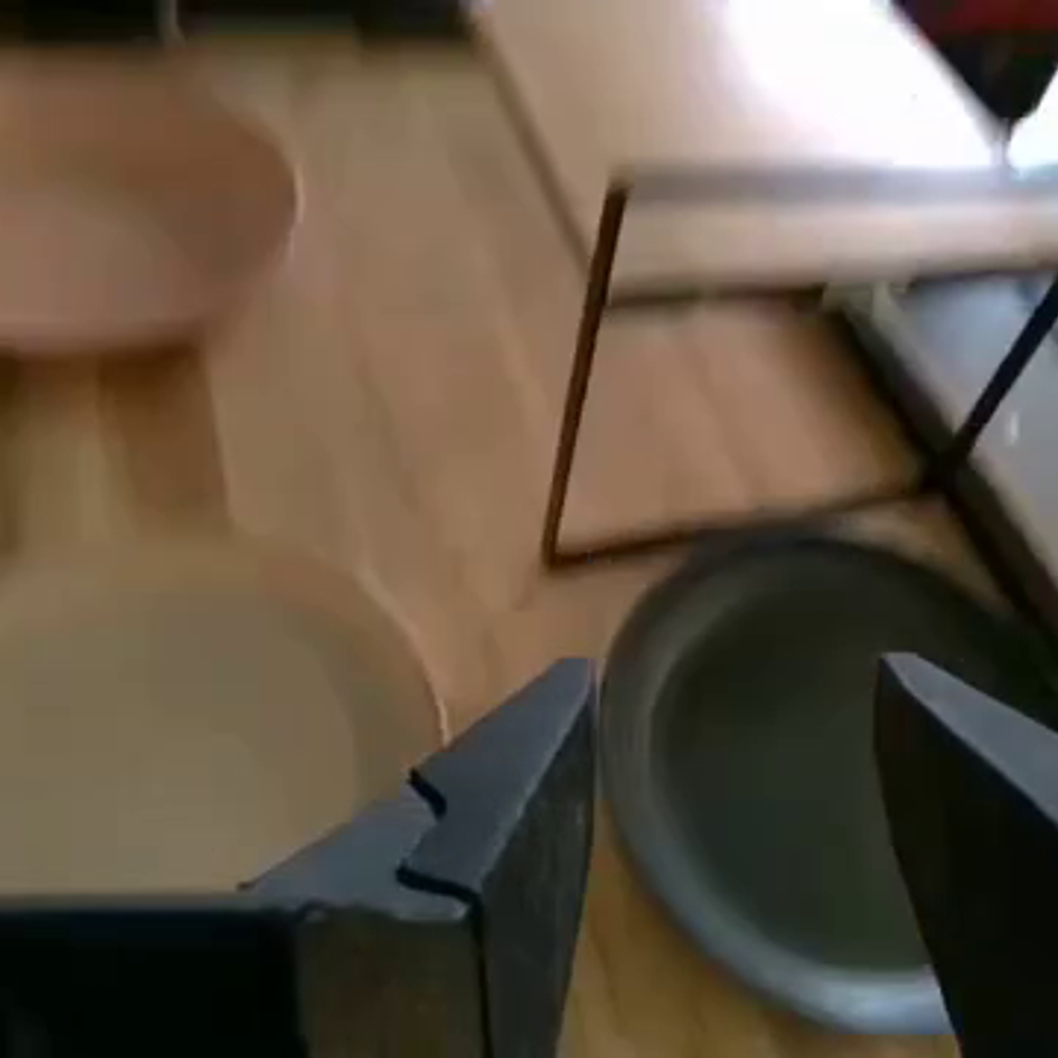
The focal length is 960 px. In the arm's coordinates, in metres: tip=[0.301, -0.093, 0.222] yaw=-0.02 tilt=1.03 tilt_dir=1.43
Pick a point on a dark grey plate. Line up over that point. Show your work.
Dark grey plate: at (827, 768)
Going straight down, the gripper lands at: (526, 1052)
Gap right in the picture ~ 0.108 m
Gap up in the picture ~ 0.102 m
Picture right, in the arm's axes = (cos(yaw), sin(yaw)) = (cos(-0.02), sin(-0.02)) = (1.000, -0.020)
Picture up, in the arm's axes = (-sin(yaw), cos(yaw)) = (0.020, 1.000)
Move = gap right * picture right + gap up * picture up = 0.108 * (1.000, -0.020) + 0.102 * (0.020, 1.000) = (0.110, 0.100) m
Goal = tip + move = (0.301, -0.093) + (0.110, 0.100) = (0.411, 0.007) m
Distance to move = sqrt(0.110**2 + 0.100**2) = 0.149 m
Already lined up (within 0.02 m)? 0.149 >= 0.02, so no
